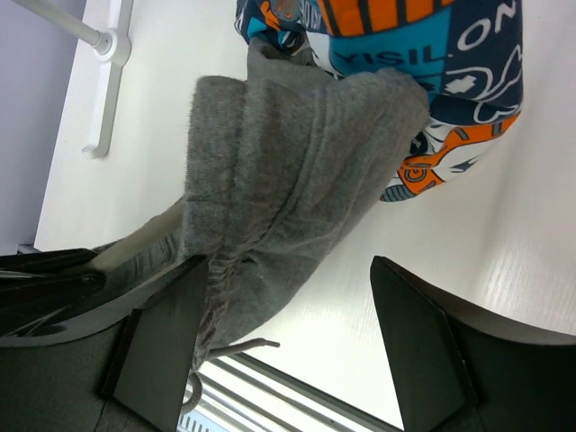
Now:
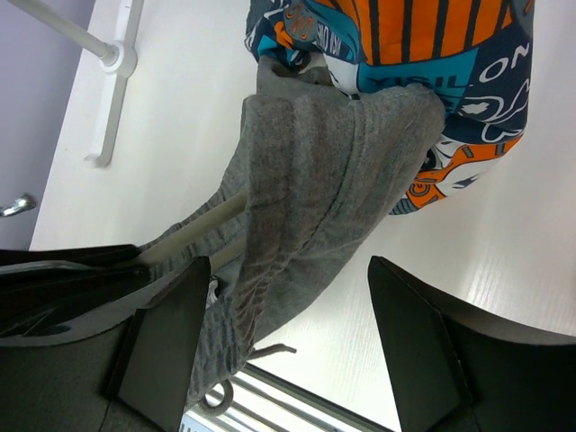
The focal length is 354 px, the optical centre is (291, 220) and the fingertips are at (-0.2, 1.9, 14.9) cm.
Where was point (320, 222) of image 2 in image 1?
[276, 215]
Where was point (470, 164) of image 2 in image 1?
[466, 146]
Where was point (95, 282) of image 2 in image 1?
[45, 288]
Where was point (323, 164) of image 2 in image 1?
[275, 156]
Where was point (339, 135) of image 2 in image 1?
[295, 125]
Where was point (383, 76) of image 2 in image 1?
[350, 51]
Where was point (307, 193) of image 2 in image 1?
[253, 186]
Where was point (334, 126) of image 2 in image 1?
[289, 115]
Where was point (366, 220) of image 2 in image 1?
[328, 216]
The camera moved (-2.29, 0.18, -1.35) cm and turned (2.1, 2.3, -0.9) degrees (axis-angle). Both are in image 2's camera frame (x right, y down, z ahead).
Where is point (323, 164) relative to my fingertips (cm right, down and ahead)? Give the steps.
Same point in image 1: (275, 156)
Lens distortion: small
Corrected for the turn = (275, 156) rotated by (-2.1, -2.3, 0.9) degrees = (262, 169)
Parallax in x = 262 - 323 = -61 px
Pixels from centre = 262 - 291 = -29 px
Depth = (focal length · move right - pixels from centre · move ahead) / parallax = (354 · (-2.29) - (-29) · (-1.35)) / (-61) = (-810.66 - 39.15) / (-61) = -849.81 / (-61) = 13.9 cm
Right of the camera = (x - centre x) · depth / focal length = (323 - 291) · 13.9 / 354 = 1.3 cm
Down from the camera = (y - centre y) · depth / focal length = (164 - 220) · 13.9 / 354 = -2.2 cm
Offset = (right, down, depth) - fingertips = (1.3, -2.2, 13.9) - (-0.2, 1.9, 14.9) = (1.5, -4.1, -1.0) cm
Between the fingers? no
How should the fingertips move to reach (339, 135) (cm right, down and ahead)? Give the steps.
Same point in image 1: (295, 125)
Lens distortion: small
Corrected for the turn = (295, 125) rotated by (-2.1, -2.3, 0.9) degrees = (282, 139)
Parallax in x = 282 - 339 = -57 px
Pixels from centre = 282 - 291 = -9 px
Depth = (focal length · move right - pixels from centre · move ahead) / parallax = (354 · (-2.29) - (-9) · (-1.35)) / (-57) = (-810.66 - 12.15) / (-57) = -822.81 / (-57) = 14.4 cm
Right of the camera = (x - centre x) · depth / focal length = (339 - 291) · 14.4 / 354 = 2.0 cm
Down from the camera = (y - centre y) · depth / focal length = (135 - 220) · 14.4 / 354 = -3.5 cm
Offset = (right, down, depth) - fingertips = (2.0, -3.5, 14.4) - (-0.2, 1.9, 14.9) = (2.2, -5.4, -0.5) cm
Between the fingers? no
